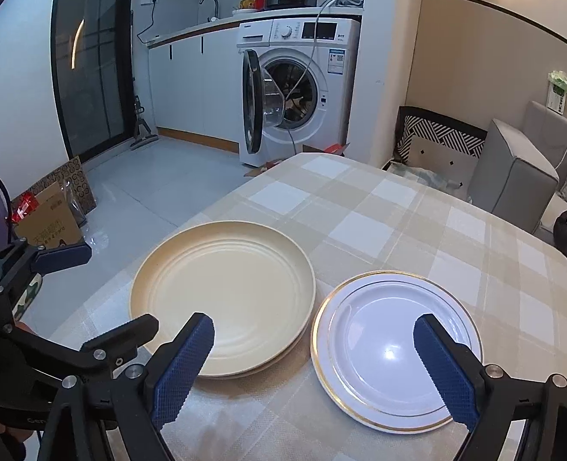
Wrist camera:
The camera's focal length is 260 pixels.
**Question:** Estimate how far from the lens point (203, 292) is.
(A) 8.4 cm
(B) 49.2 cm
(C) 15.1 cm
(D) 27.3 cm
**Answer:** D

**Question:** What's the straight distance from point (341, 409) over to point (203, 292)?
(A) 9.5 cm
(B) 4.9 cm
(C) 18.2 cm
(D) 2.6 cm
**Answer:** C

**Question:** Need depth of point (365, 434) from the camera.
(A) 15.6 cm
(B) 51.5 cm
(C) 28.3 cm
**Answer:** A

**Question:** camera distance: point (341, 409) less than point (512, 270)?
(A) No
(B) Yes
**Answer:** B

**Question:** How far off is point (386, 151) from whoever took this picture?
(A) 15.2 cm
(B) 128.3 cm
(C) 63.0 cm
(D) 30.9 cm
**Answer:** B

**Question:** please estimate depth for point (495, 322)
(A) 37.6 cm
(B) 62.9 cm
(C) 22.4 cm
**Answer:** C

